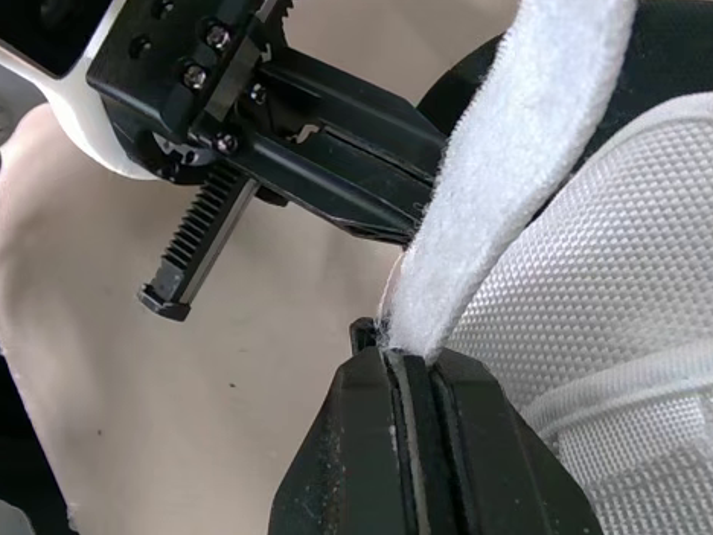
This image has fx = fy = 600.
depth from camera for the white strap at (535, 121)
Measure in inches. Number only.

2.6

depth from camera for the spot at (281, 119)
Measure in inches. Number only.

5.7

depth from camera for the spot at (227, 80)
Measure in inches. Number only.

5.2

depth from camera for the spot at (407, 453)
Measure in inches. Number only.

2.5

